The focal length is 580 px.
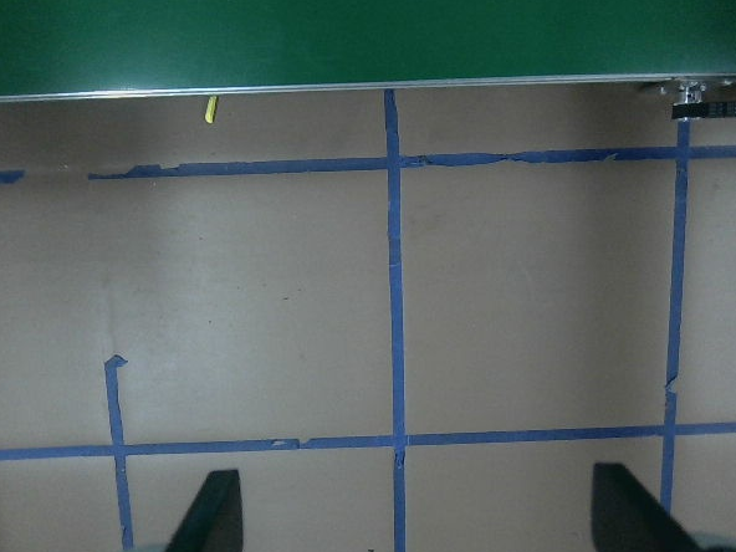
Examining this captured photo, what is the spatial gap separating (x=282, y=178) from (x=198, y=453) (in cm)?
25.3

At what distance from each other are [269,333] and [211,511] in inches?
14.72

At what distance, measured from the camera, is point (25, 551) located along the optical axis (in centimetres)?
52.4

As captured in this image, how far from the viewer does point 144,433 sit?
50.8 centimetres

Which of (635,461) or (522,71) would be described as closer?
(522,71)

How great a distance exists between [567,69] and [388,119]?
0.143m

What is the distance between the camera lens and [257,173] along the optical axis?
0.474 metres

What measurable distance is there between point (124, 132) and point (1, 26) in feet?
0.356

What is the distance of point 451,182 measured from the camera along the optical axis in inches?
18.75

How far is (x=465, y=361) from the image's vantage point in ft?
1.638

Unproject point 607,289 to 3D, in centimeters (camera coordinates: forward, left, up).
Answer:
(49.0, -20.5, -1.1)

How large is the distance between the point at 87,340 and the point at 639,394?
0.482 meters

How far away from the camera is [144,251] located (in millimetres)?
484

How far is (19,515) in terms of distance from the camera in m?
0.519

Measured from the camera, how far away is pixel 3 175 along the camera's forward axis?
0.473 metres

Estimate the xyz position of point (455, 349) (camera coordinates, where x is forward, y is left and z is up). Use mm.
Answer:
(498, -76, -64)

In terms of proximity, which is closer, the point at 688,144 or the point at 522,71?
the point at 522,71

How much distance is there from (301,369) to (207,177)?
0.594 feet

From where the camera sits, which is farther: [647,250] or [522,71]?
[647,250]

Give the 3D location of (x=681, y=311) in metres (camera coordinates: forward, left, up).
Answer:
(0.494, -0.270, -0.031)

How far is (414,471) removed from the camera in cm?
51.4
